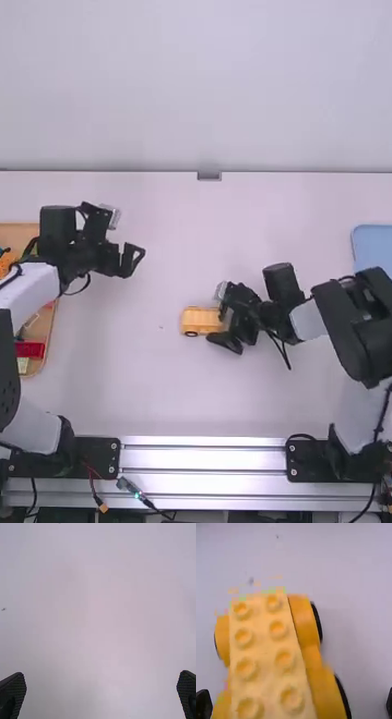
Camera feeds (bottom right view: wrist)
Query: Shift needed to aim at the yellow car at x=279, y=662, excluding any forward motion? Measure in mm. Answer in JSON. Use signs: + is right and up.
Result: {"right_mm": -9, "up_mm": 28}
